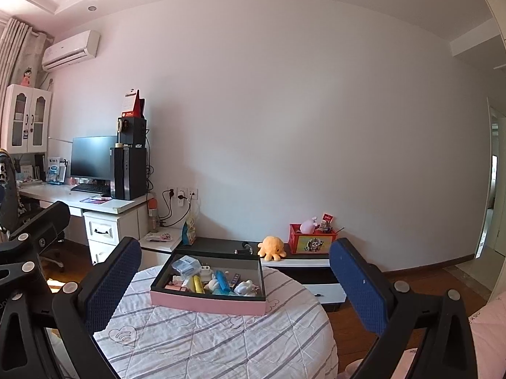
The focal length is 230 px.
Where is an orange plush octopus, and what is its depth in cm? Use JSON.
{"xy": [271, 247], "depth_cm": 141.7}
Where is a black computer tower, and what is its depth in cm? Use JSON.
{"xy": [128, 172], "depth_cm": 142.8}
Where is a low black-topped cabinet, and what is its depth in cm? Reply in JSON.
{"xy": [216, 245], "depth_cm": 160.4}
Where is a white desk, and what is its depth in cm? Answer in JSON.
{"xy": [60, 194], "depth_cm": 143.2}
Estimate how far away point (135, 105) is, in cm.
147.9
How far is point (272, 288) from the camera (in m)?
0.583
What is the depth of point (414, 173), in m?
1.553
